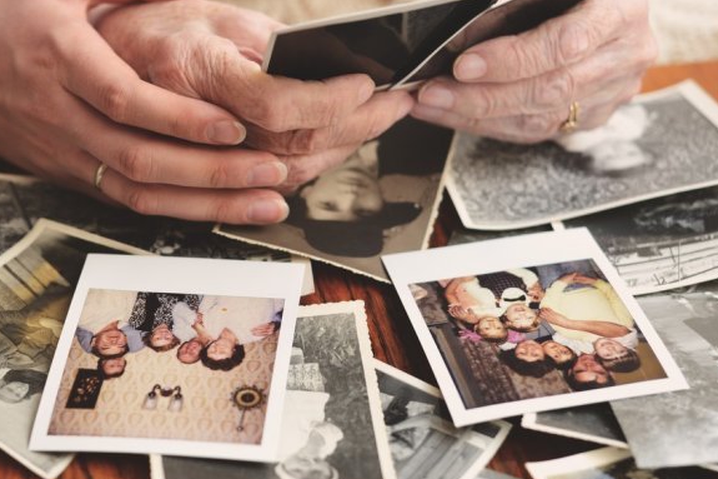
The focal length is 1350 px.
Q: Distance of the photo white border at column 507, row 260 from the lens, in cm?
A: about 53.1 cm
Q: Distance of the photo of family at column 528, row 325 from the lens, in cm?
A: about 50.3 cm
Q: How wide does the hand have to open to take the photo white border at column 507, row 260, in cm?
A: about 7.8 cm
Q: The length of the photo of family at column 528, row 325 is what, in cm?
A: about 10.7 cm
